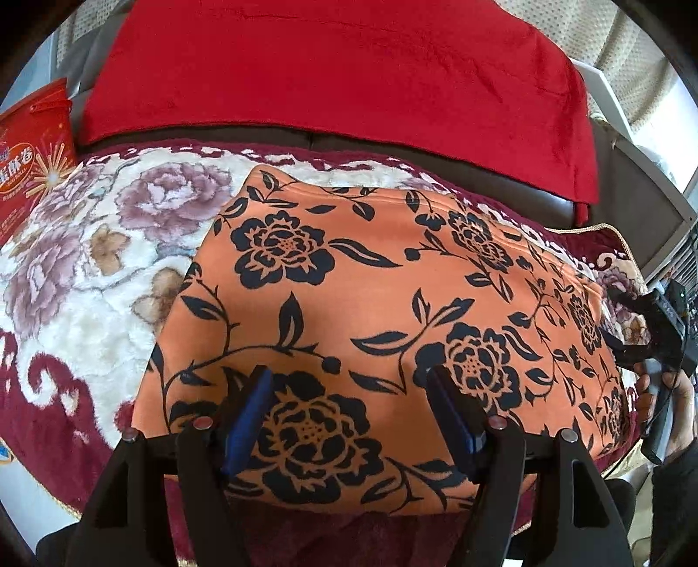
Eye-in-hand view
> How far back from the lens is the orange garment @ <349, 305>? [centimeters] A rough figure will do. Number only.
16
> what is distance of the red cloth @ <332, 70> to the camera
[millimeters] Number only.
313
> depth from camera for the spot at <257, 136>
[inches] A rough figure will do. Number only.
14
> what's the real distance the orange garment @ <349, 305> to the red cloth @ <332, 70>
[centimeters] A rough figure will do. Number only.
40
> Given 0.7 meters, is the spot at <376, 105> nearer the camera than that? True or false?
true
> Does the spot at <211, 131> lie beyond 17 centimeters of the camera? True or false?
true
